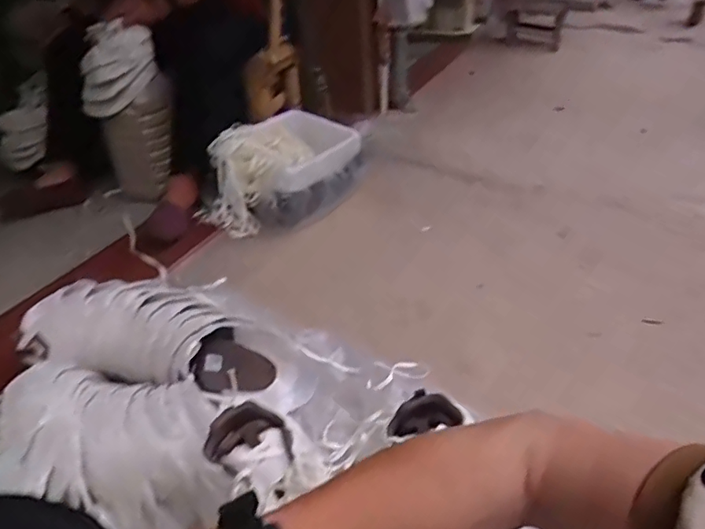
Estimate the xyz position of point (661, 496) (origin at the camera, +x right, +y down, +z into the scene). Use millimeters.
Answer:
(139, 104, 242)

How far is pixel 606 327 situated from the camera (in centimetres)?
114.7

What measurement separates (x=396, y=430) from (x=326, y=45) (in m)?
1.443

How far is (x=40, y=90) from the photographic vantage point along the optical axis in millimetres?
1505

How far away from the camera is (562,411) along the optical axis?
44.34 inches

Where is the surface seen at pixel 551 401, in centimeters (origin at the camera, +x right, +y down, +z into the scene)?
(41.8, 28.9, 113.6)

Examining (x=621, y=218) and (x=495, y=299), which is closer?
(x=495, y=299)

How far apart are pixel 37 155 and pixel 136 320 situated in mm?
903

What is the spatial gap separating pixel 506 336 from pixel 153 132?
0.990m

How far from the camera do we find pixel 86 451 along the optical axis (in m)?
0.730

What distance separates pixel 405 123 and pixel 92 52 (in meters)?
0.991

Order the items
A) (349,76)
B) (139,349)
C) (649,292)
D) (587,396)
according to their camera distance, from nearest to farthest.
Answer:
1. (139,349)
2. (587,396)
3. (649,292)
4. (349,76)

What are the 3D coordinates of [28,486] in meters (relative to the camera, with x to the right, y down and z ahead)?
(-0.410, 0.281, 0.685)

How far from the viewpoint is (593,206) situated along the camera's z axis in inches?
65.34

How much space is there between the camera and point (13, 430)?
0.729 meters

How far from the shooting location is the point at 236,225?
4.456 ft

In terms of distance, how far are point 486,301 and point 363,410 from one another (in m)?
0.443

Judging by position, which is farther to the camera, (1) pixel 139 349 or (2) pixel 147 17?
(2) pixel 147 17

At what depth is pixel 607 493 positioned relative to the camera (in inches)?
11.35

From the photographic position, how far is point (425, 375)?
1.005 metres

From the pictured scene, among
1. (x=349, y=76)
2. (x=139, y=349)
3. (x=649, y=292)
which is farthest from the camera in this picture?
(x=349, y=76)

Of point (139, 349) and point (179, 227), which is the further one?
point (179, 227)

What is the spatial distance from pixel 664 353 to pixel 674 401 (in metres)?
0.116
